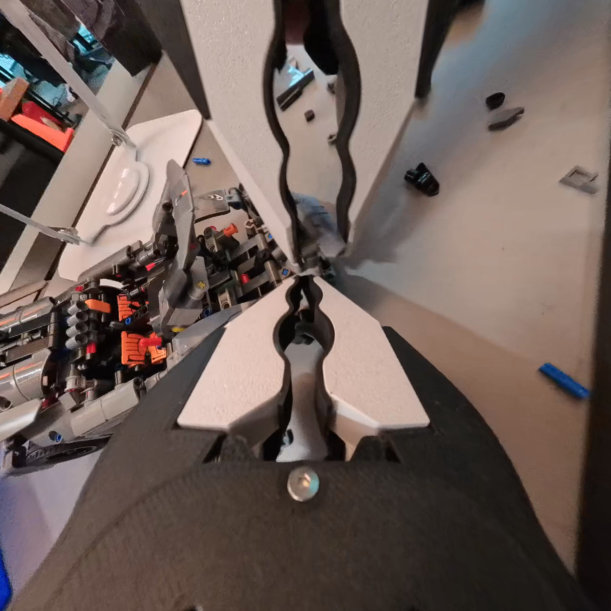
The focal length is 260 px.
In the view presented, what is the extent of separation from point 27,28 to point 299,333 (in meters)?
0.342

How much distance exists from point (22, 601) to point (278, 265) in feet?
0.480

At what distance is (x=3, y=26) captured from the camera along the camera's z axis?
2482 mm

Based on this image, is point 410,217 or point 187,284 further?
point 410,217

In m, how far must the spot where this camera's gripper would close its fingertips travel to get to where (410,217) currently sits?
0.074

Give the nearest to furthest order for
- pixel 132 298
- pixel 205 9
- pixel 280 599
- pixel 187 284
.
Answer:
pixel 280 599, pixel 205 9, pixel 187 284, pixel 132 298

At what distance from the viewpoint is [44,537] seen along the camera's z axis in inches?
7.96

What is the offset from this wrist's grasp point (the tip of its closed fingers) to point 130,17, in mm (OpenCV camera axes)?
(-244, -386, 205)

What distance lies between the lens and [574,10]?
15.1 cm

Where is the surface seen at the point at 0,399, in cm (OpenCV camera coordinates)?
(-17.7, 5.5, 14.9)

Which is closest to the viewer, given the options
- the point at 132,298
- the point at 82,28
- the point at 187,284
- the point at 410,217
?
the point at 187,284

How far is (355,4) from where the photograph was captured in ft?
0.231

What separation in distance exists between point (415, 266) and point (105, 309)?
207mm

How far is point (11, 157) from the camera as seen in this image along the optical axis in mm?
885

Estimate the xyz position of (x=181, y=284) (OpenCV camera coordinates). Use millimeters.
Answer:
(-59, -10, 121)

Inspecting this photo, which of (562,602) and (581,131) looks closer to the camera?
(562,602)

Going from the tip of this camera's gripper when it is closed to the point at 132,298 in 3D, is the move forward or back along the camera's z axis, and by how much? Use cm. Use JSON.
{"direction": "forward", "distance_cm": 3.2}

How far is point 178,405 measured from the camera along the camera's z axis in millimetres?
68

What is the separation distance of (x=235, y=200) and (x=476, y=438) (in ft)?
0.581

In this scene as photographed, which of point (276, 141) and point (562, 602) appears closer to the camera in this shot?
point (562, 602)

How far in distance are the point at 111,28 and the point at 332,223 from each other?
0.513 m

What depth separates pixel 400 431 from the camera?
0.205ft

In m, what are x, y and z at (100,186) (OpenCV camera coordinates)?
(-0.269, -0.156, 0.337)

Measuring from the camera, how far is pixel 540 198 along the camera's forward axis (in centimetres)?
13.0

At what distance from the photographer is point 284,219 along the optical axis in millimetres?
105

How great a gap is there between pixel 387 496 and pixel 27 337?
0.709 ft

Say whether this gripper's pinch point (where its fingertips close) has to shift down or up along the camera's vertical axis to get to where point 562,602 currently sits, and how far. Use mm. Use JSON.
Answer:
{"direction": "down", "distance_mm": 61}
